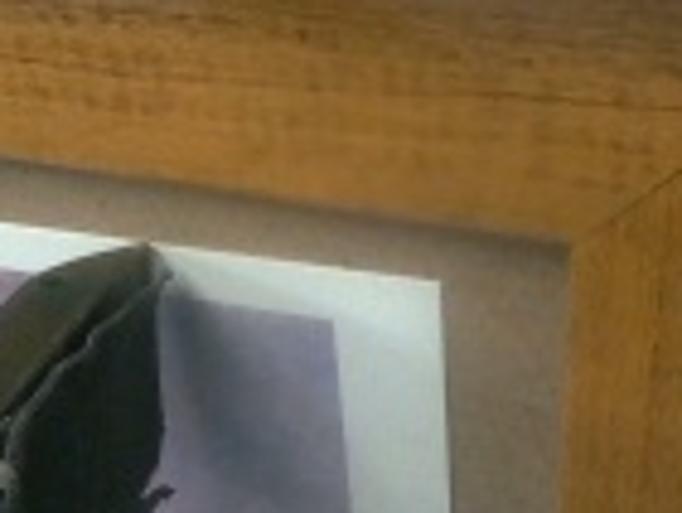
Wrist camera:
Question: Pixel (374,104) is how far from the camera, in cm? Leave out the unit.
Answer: 6.6

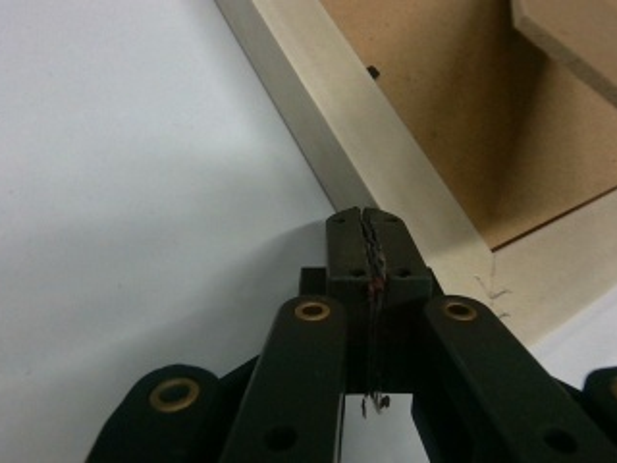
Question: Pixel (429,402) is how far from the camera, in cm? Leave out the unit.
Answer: 7.2

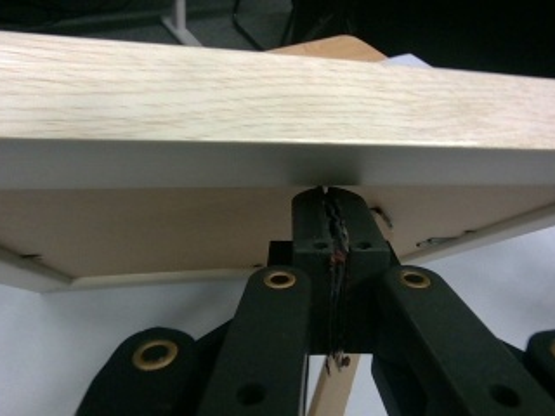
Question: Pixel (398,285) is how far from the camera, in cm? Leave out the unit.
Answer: 6.8

